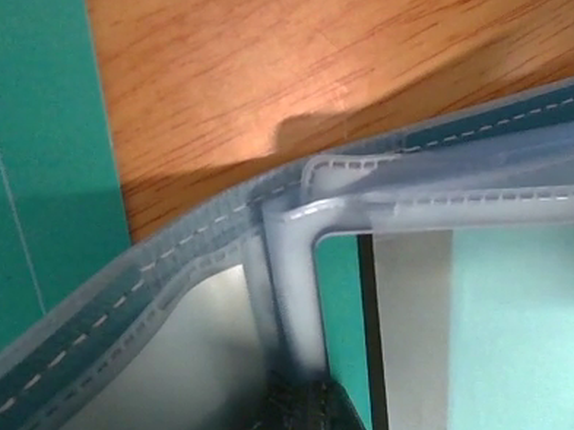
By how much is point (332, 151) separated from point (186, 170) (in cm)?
2.0

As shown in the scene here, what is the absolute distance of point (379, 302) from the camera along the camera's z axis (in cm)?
8.0

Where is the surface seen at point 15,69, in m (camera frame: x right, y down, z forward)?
(-0.029, -0.016, 0.062)

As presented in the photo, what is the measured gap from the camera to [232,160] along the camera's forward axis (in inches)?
2.99

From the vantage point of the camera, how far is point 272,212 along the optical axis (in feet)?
0.245

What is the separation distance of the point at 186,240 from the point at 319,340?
0.024m

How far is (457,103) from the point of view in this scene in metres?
0.084

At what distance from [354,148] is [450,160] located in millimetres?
14

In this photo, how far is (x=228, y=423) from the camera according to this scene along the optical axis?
8.7 cm

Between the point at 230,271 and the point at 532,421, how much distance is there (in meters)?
0.054

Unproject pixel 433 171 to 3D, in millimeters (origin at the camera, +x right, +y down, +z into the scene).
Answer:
(19, -5, 73)

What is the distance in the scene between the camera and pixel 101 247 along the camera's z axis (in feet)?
0.246

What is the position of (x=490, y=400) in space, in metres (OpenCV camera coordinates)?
(0.032, 0.029, 0.088)

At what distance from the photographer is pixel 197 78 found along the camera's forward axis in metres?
0.069

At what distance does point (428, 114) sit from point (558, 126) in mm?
20

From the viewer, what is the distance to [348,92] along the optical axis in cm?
7.7

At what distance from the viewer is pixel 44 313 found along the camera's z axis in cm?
7.7

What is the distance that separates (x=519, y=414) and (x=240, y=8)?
73mm
